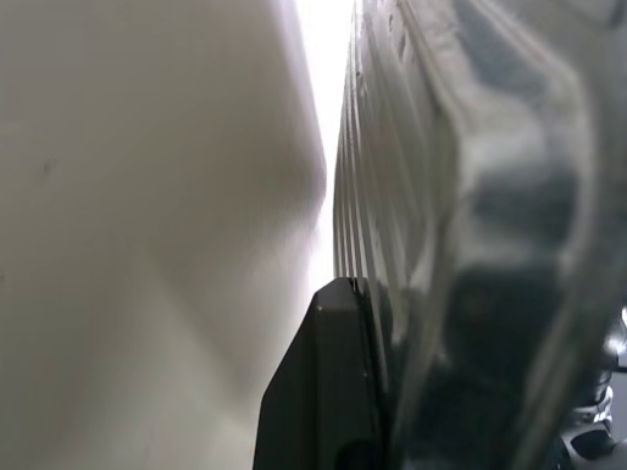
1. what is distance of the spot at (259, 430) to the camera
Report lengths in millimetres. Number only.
65
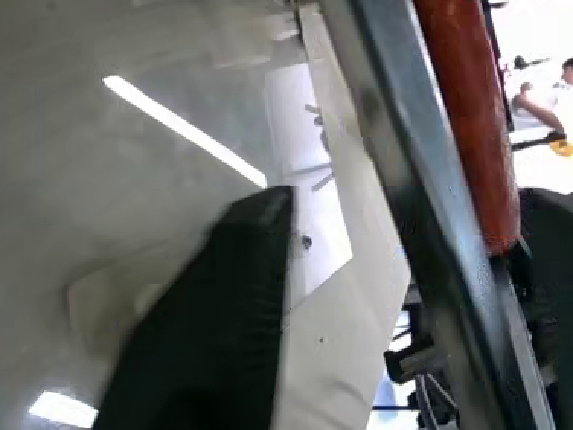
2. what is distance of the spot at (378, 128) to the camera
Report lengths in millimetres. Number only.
69
